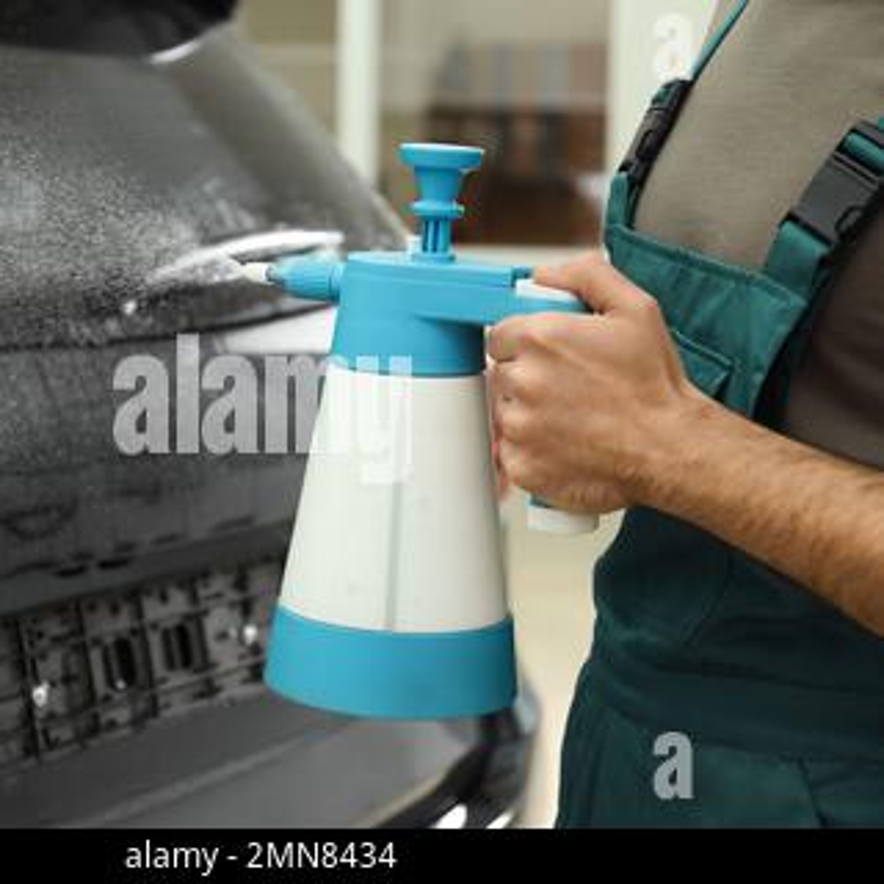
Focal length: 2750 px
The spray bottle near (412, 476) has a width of 14 centimetres.
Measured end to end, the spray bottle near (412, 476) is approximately 28 centimetres.
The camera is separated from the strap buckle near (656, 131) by 141 centimetres.
